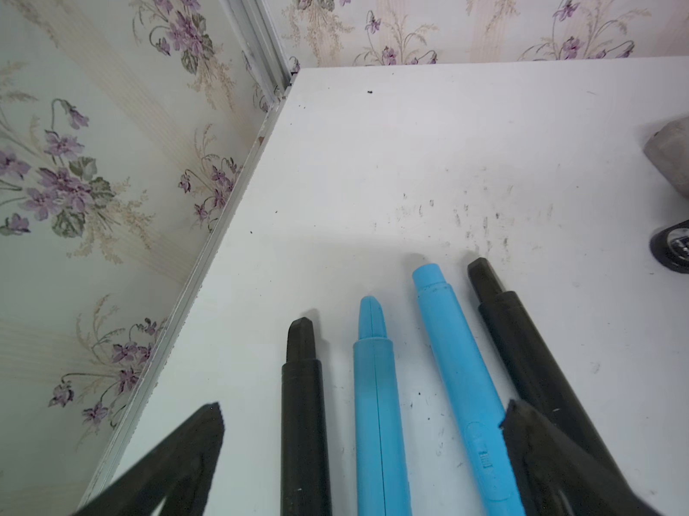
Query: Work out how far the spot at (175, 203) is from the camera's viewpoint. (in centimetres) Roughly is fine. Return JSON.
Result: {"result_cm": 36}
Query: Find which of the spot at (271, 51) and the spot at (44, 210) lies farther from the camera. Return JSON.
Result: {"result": "spot at (271, 51)"}
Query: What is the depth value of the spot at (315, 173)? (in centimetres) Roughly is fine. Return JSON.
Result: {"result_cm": 35}
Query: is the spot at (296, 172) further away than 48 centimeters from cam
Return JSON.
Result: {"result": false}
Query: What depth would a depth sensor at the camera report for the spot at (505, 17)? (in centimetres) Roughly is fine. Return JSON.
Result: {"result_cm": 34}
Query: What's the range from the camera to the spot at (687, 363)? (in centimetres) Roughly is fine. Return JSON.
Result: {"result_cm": 19}
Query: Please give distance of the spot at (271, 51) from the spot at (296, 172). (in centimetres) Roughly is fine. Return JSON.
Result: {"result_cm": 22}
